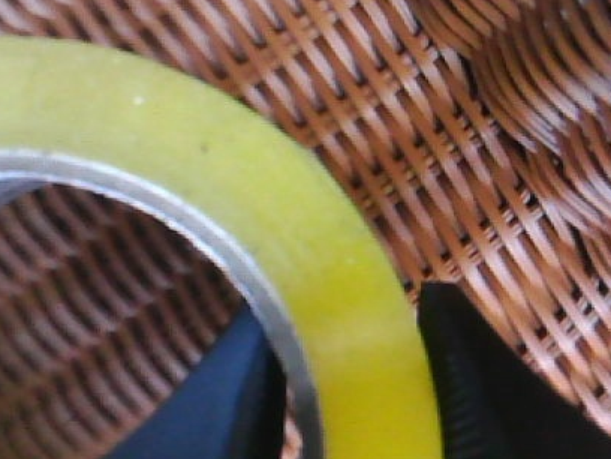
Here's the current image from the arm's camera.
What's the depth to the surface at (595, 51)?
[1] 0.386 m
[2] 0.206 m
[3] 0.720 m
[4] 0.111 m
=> 4
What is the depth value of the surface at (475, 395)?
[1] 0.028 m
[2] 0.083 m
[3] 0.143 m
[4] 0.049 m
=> 2
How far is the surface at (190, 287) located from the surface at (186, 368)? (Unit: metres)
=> 0.019 m
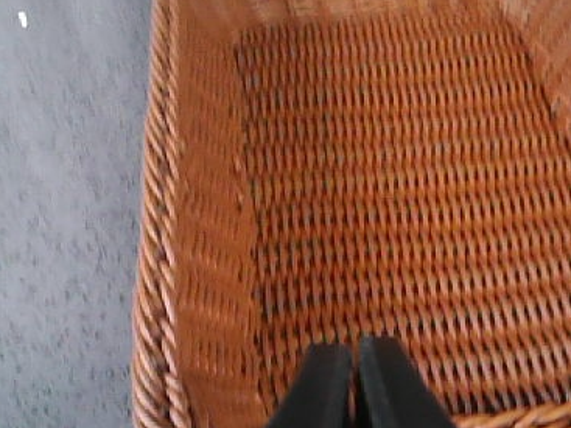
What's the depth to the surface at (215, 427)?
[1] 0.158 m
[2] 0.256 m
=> 2
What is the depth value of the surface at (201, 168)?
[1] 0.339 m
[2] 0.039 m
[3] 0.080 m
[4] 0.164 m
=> 1
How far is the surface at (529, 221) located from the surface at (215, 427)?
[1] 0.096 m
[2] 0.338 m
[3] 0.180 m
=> 3
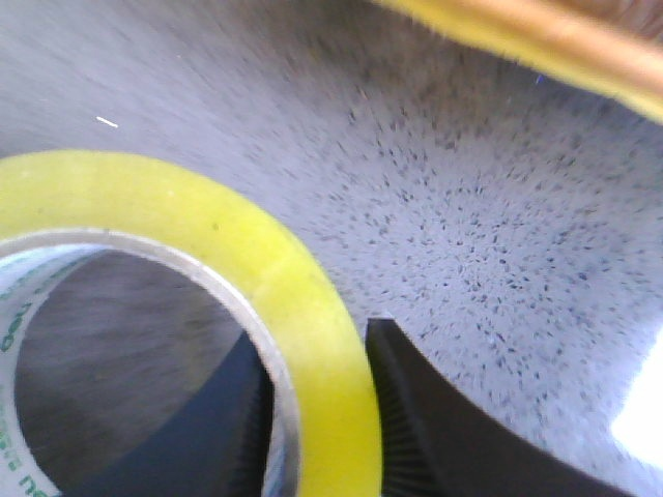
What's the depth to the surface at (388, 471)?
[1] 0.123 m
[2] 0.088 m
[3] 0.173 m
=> 2
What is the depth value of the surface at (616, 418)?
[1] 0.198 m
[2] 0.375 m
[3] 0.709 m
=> 1
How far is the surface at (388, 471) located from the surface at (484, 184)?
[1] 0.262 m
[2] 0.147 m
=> 2
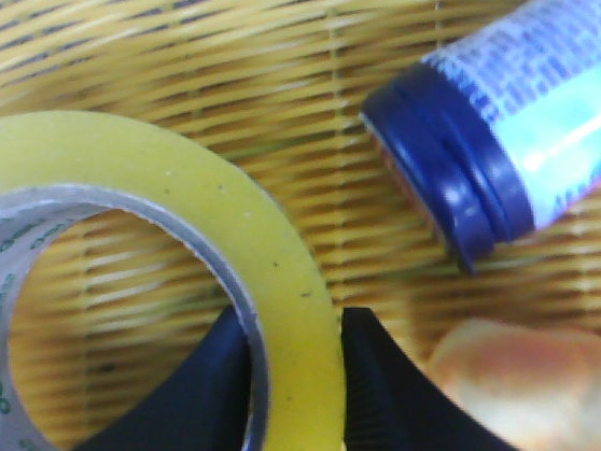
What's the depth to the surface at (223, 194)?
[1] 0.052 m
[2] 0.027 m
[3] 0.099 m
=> 3
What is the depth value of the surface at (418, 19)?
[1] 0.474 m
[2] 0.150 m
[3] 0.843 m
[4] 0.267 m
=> 2
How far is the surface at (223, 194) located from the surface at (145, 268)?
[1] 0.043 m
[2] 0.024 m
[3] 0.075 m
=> 3
